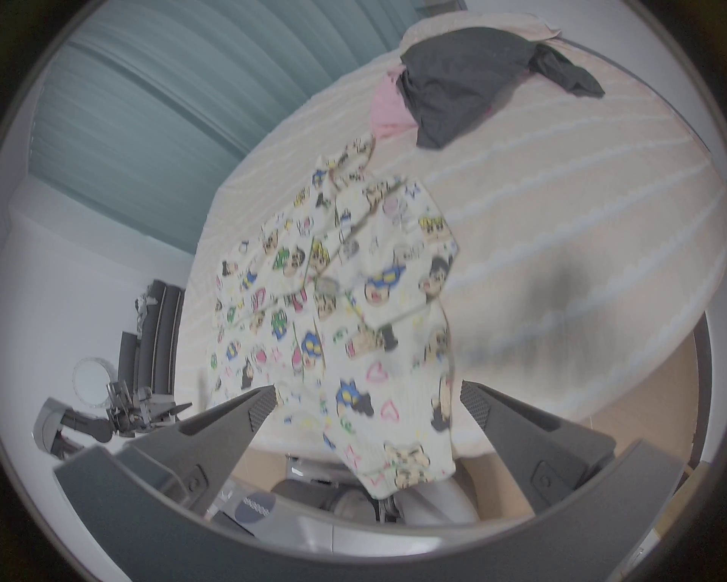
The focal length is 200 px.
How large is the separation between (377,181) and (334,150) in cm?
24.0

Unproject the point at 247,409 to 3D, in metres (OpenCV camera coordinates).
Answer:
(-0.048, 0.049, 0.066)

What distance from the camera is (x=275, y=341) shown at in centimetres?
29.9

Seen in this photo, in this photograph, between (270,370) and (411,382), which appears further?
(270,370)

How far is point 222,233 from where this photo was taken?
2.195ft

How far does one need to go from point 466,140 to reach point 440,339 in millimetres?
302

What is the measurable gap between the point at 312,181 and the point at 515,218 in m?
0.372

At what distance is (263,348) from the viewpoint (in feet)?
1.013

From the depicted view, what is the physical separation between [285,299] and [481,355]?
0.940ft

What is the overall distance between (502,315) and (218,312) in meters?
0.591

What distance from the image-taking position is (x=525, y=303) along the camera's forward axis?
0.156 metres

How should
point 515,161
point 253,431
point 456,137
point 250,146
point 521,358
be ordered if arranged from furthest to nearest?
point 250,146
point 456,137
point 515,161
point 521,358
point 253,431

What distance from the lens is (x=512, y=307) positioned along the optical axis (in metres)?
0.162

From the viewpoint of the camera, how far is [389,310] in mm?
207

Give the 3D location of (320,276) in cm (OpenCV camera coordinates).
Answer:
(-6.3, -2.1, 28.6)

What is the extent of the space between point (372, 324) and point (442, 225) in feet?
0.469

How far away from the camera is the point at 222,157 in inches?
45.54

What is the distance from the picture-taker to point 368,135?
1.114 ft

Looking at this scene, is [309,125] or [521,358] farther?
[309,125]

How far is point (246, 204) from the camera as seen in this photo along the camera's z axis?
2.009 ft

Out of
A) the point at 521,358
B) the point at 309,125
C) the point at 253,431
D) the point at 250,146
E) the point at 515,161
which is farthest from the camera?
the point at 250,146

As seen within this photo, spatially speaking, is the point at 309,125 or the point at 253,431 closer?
the point at 253,431

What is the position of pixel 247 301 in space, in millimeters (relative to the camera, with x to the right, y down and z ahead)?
(-242, 21, 375)
